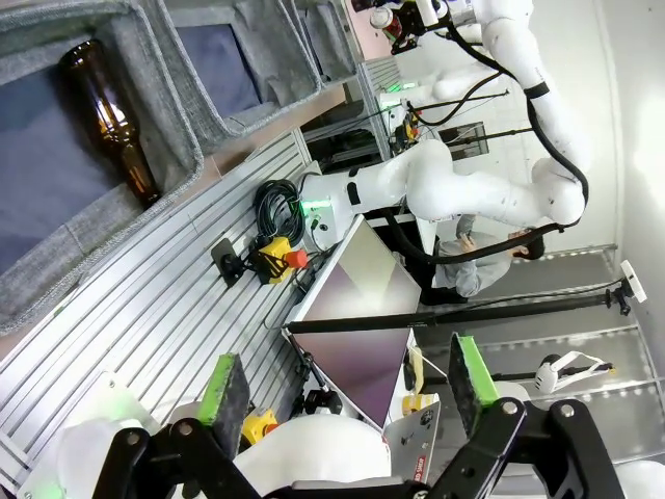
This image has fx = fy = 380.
**Estimate depth: the point at (151,70). In centimetres, please. Reply in plain English.**
The camera depth at the point at (151,70) is 33.0 centimetres.

**Of the point at (607,44) and the point at (114,391), which is a longer way from the camera? Reply in plain English.**
Between the point at (607,44) and the point at (114,391), the object deeper in the scene is the point at (607,44).

**Which is nearer to the camera, would you say: the point at (393,339) or the point at (45,456)? Reply in plain English.**
Of the point at (393,339) and the point at (45,456), the lower depth value goes to the point at (45,456).

**For the point at (425,233) and the point at (410,373), which is farther from the camera? Reply in plain English.**
Between the point at (425,233) and the point at (410,373), the more distant from the lens is the point at (425,233).

